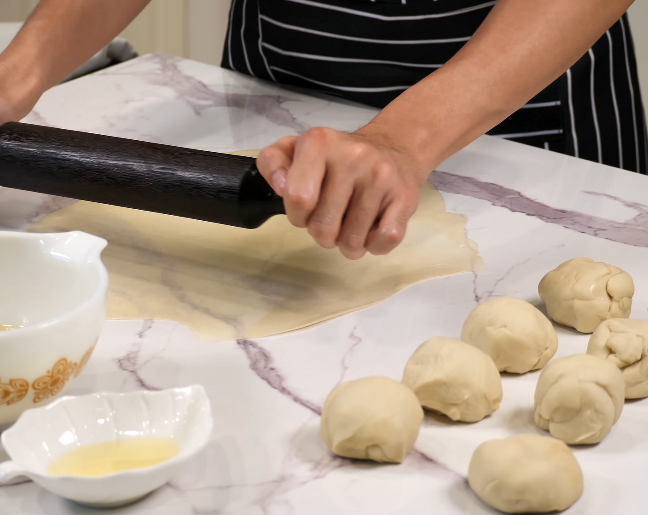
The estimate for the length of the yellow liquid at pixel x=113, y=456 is 7.9 cm.
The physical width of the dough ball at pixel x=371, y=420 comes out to 6.3 cm.
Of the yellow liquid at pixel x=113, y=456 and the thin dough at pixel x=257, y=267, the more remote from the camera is the thin dough.
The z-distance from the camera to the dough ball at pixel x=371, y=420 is 67.7 cm.
